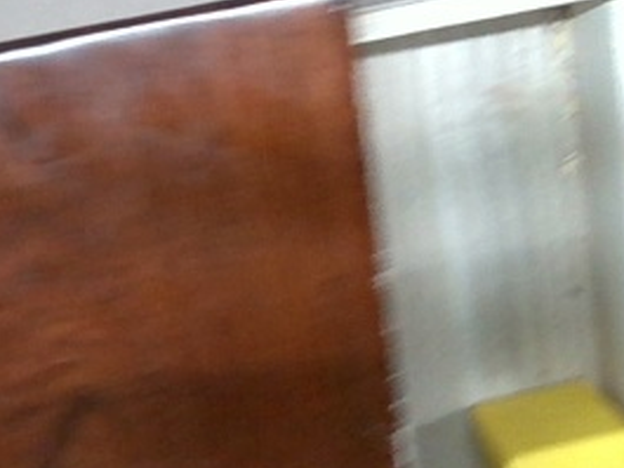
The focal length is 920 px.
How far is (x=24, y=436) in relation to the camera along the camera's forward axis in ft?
0.951

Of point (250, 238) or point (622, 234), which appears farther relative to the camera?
point (622, 234)

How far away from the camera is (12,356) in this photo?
283 mm

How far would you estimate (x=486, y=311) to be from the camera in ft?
1.327

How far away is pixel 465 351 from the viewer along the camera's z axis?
0.408 metres

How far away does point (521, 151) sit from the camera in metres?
0.389

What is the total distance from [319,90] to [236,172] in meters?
0.034

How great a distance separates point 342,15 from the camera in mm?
268

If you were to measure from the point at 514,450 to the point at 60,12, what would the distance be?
0.298m

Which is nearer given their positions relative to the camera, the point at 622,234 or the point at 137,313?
the point at 137,313

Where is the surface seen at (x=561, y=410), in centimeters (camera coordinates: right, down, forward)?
(9.8, 7.1, 38.7)

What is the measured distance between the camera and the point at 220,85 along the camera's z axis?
26.9cm

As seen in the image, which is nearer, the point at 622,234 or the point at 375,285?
the point at 375,285

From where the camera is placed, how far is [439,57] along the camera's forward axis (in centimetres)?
37.7

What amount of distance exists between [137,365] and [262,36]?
0.110 meters

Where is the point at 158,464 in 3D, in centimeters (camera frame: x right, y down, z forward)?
(-5.1, 7.6, 29.7)

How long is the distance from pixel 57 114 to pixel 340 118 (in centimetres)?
8.4

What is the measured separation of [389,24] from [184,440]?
6.51 inches

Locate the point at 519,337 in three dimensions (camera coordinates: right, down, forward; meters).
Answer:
(0.086, 0.044, 0.408)

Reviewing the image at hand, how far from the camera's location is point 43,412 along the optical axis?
28.9cm

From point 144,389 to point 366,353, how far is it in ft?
0.233
